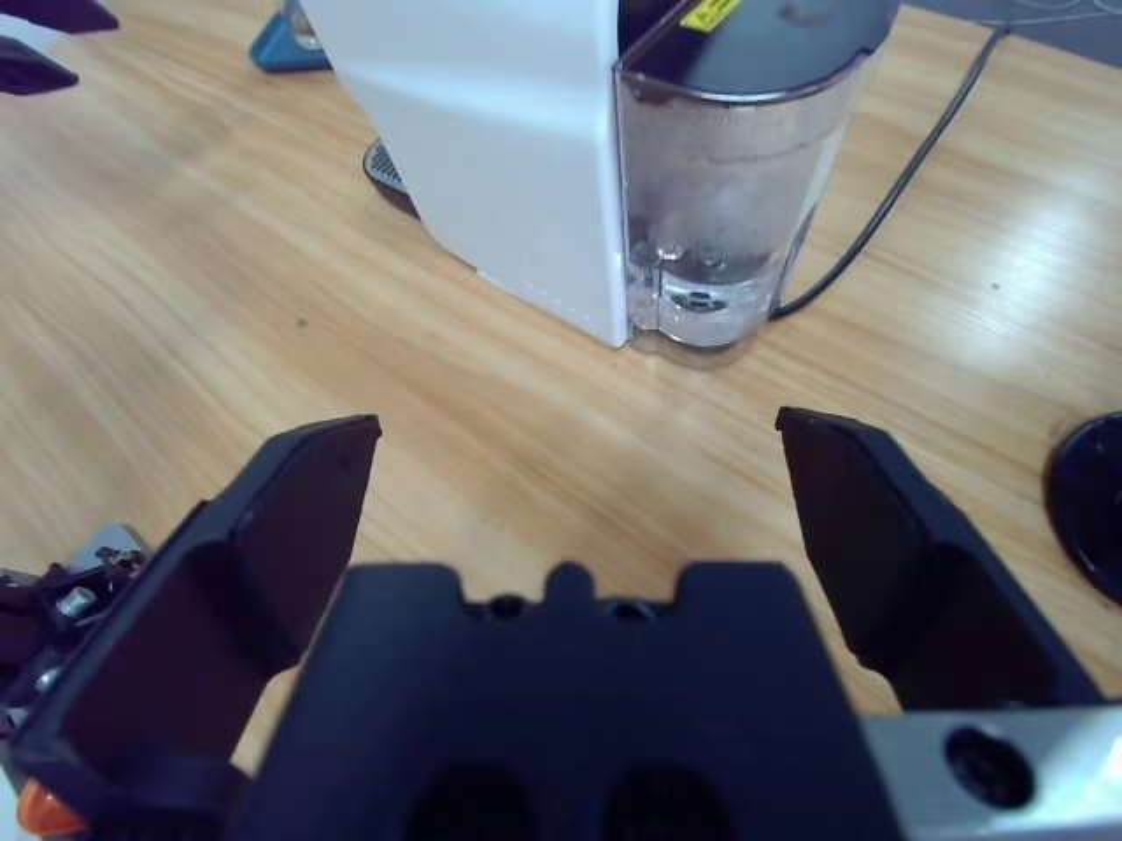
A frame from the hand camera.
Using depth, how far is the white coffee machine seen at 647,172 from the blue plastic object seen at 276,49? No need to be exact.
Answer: Approx. 55cm.
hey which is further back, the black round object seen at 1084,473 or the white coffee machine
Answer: The black round object.
